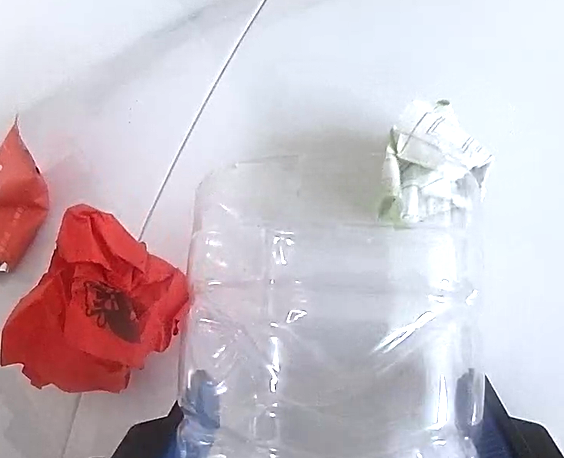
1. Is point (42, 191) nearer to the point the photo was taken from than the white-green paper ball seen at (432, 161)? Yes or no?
no
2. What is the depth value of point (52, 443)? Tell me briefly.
That's 16.5 centimetres.
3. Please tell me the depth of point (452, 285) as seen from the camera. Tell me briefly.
I'd say 12.7 centimetres.
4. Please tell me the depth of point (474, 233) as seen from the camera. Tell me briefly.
13.5 centimetres.
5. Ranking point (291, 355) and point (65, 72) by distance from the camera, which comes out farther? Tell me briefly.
Point (65, 72).
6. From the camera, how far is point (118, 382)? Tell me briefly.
14.1 centimetres.
